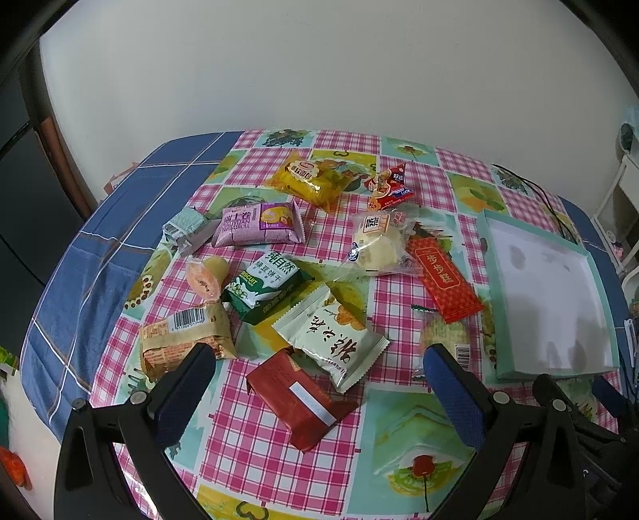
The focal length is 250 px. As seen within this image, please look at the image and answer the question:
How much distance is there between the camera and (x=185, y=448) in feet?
0.51

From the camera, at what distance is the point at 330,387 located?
0.20 metres

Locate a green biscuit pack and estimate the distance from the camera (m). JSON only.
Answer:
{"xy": [264, 288], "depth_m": 0.224}

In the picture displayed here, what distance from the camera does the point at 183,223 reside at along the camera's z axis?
280mm

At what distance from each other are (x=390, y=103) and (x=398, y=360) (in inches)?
18.67

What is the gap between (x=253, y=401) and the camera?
0.19 metres

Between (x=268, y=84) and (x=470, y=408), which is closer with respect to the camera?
(x=470, y=408)

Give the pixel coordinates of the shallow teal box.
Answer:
[599, 288]

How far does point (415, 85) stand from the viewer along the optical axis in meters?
0.35

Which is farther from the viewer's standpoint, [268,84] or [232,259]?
[268,84]

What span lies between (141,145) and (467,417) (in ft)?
3.20

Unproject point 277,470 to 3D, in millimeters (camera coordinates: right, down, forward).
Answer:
(-33, 157, 150)

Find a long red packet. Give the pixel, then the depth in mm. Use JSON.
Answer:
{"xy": [443, 276], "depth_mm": 238}

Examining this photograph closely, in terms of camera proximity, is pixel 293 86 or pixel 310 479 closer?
pixel 310 479

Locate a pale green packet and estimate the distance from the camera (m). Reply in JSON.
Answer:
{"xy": [332, 340], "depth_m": 0.201}

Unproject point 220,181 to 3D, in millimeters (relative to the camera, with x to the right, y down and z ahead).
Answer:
(-166, -158, 371)

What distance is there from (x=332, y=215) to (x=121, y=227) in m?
0.37

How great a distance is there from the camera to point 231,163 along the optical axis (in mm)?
406

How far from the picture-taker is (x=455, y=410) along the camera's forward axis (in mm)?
72

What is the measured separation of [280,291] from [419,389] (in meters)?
0.16

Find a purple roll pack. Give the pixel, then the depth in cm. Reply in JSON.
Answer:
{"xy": [260, 224], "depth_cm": 26.2}

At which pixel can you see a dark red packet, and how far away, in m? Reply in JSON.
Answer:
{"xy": [300, 396], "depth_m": 0.168}

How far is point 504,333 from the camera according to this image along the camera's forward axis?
0.19 metres
